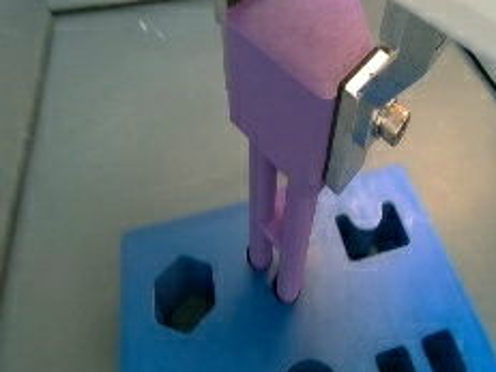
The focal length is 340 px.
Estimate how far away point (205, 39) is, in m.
0.437
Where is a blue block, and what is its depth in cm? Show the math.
Pixel: (389, 338)
Edges: (123, 313), (475, 313)
Size in the image = 475 - 123 = 352 px
Actual size ≈ 23.0 cm
Distance from the camera = focal length · actual size / size in the image = 340 · 23.0 / 352 = 22.2 cm
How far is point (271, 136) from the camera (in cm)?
15.7
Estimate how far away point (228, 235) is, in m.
0.242
